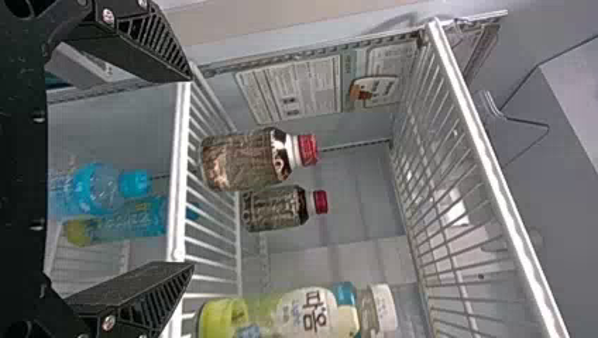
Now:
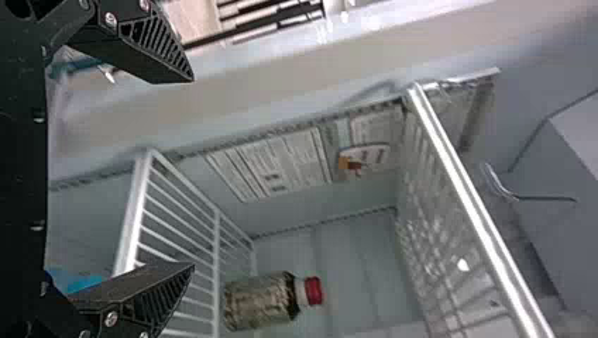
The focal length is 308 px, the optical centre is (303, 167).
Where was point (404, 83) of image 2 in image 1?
[423, 17]
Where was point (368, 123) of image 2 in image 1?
[384, 54]
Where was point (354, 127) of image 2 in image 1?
[371, 57]
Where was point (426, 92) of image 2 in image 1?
[443, 26]
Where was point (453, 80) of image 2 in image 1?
[467, 19]
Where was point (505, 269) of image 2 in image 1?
[491, 166]
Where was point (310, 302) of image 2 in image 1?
[318, 210]
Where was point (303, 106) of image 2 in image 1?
[332, 31]
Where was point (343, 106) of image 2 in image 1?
[367, 34]
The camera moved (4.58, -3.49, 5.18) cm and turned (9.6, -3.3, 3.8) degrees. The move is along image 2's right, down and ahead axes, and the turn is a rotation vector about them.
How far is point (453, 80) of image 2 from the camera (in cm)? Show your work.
Same point in image 1: (467, 19)
Lens distortion: small
Without the rotation = (467, 19) rotated by (-9.6, 3.3, -3.8) degrees = (470, 64)
Shift in x = 470 - 453 = 17 px
Pixels from centre = 470 - 303 = 167 px
Depth = (focal length × move right - pixels from centre × move ahead) / shift = (308 × 4.58 - 167 × 5.18) / 17 = (1410.64 - 865.06) / 17 = 545.58 / 17 = 32.1 cm
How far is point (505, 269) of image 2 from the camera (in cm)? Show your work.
Same point in image 1: (491, 166)
Lens distortion: small
Without the rotation = (491, 166) rotated by (-9.6, 3.3, -3.8) degrees = (520, 205)
Shift in y = 205 - 269 = -64 px
Pixels from centre = 205 - 167 = 38 px
Depth = (focal length × move down - pixels from centre × move ahead) / shift = (308 × (-3.49) - 38 × 5.18) / (-64) = (-1074.92 - 196.84) / (-64) = -1271.76 / (-64) = 19.9 cm
